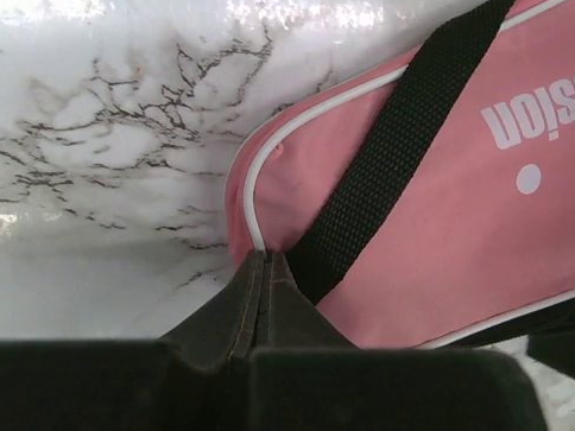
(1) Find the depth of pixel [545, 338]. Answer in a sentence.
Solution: The range from the camera to pixel [545, 338] is 19.6 centimetres.
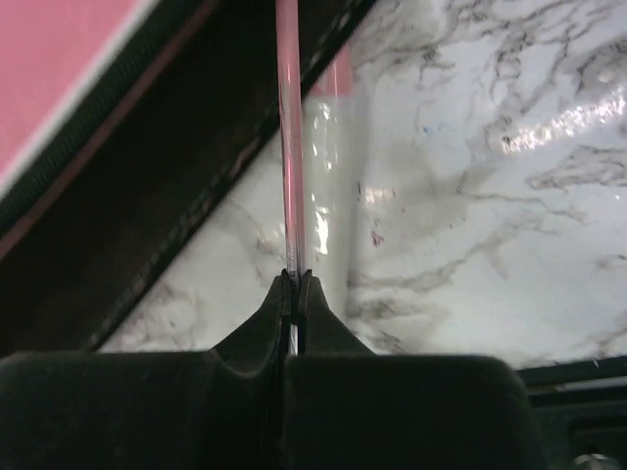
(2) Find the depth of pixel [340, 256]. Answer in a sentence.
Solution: The range from the camera to pixel [340, 256] is 21.5 centimetres.
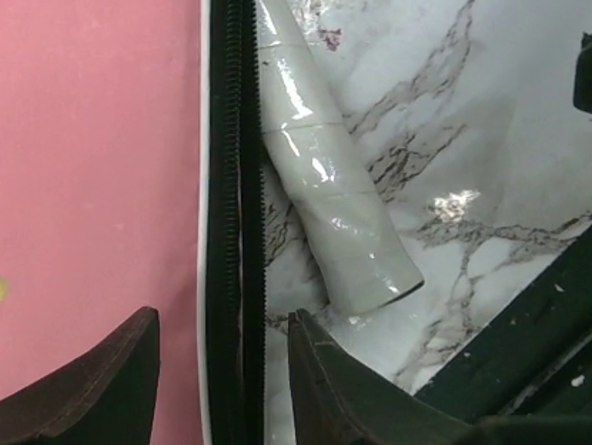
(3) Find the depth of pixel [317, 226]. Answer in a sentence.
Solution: The range from the camera to pixel [317, 226] is 17.7 centimetres.
